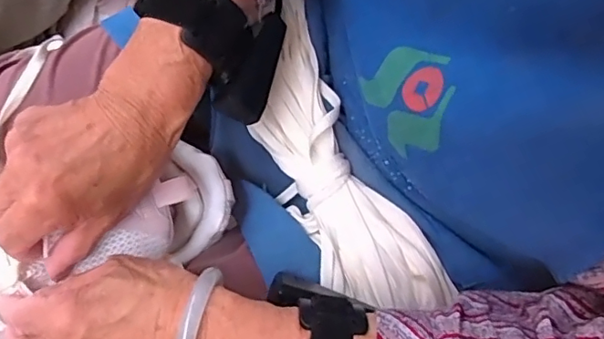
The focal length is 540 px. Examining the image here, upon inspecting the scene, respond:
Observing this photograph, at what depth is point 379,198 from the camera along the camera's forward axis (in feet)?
1.268

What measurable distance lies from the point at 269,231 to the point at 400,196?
0.323 ft

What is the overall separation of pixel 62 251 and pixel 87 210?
0.136 ft

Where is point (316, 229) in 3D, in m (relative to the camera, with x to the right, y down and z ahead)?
(0.010, 0.044, 0.392)

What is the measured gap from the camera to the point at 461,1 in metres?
0.266

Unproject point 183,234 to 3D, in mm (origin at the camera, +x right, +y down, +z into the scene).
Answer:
(-88, 49, 394)

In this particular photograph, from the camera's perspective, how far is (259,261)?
1.255 feet

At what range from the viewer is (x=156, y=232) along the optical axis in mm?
345

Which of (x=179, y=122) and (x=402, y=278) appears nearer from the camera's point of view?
(x=179, y=122)

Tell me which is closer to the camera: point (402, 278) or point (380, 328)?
point (380, 328)

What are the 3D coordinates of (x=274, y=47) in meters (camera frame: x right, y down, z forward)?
(-0.019, -0.081, 0.355)

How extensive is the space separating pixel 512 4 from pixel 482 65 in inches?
1.23

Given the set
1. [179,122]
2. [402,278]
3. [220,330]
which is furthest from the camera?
[402,278]

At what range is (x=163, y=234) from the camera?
1.138 ft

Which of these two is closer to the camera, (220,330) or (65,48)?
(220,330)

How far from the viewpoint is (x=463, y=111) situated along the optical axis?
27.2 cm

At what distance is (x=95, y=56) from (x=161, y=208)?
124 millimetres

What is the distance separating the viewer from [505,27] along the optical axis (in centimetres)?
24.5

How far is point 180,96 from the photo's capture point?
30.3cm

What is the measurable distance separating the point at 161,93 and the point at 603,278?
246mm

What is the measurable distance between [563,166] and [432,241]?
0.511ft

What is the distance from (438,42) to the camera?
289mm

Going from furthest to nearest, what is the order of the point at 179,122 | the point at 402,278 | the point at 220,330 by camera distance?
the point at 402,278, the point at 179,122, the point at 220,330
